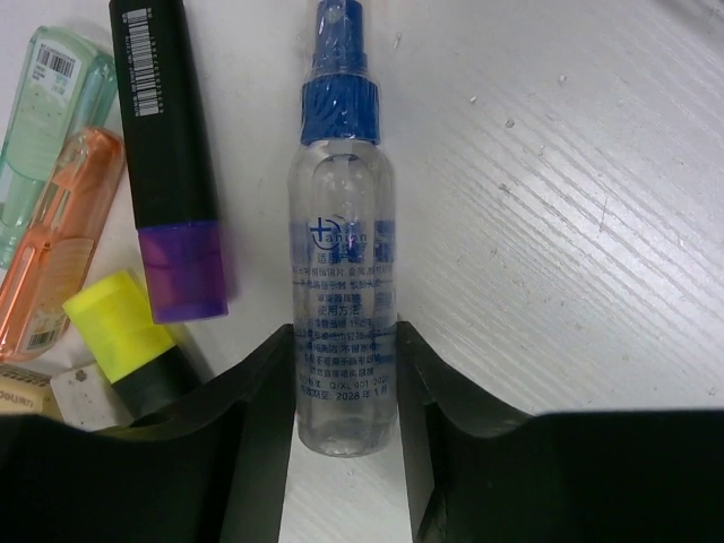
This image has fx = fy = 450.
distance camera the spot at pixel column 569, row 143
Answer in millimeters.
~136 mm
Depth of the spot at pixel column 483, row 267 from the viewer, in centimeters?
~14.4 cm
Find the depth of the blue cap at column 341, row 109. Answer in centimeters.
~12.6 cm
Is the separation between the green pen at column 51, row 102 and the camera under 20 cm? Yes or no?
Yes
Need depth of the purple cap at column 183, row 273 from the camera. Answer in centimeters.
~14.2 cm
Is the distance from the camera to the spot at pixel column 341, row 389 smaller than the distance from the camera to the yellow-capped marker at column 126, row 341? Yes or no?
Yes
